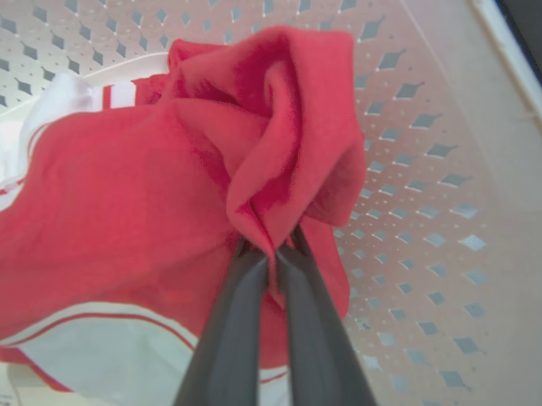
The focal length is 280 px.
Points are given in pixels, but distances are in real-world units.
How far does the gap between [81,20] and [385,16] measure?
12.9cm

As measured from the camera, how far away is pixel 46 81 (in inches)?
5.41

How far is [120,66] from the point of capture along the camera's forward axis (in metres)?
0.15

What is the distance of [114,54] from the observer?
0.471ft

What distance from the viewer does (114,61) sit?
0.15 metres

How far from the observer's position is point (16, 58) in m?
0.12

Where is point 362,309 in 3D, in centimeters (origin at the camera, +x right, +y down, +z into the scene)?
(4.7, 5.5, 14.1)

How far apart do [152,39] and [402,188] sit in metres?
0.15

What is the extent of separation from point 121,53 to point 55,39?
3.0 centimetres

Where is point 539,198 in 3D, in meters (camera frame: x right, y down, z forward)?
(0.080, -0.001, 0.077)

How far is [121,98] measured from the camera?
152 mm

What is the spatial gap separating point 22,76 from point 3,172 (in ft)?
0.17

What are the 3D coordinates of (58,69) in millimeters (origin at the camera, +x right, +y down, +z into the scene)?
(-107, -68, 136)

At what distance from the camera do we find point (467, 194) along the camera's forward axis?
3.60 inches

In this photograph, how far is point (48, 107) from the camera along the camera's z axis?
0.13 metres

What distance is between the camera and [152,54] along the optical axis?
154 millimetres
